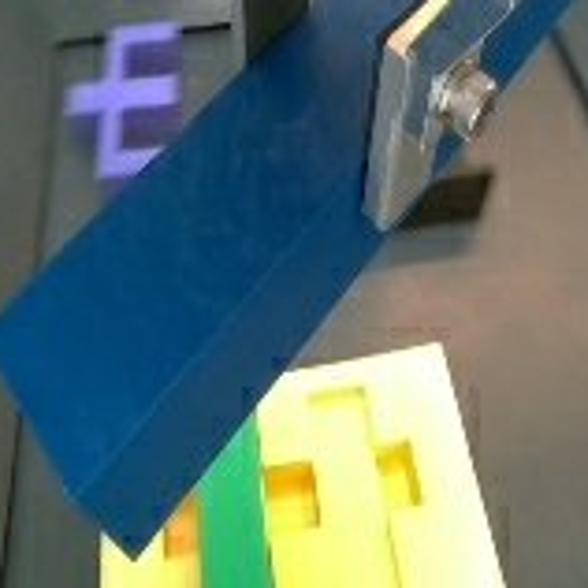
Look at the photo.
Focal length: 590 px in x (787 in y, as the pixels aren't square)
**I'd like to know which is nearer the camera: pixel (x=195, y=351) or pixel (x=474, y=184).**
pixel (x=195, y=351)

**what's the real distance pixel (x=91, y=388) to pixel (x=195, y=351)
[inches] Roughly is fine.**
1

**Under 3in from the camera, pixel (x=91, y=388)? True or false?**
False

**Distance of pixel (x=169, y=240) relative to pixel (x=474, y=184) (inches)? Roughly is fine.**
16

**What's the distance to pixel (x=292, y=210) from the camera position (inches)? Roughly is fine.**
6

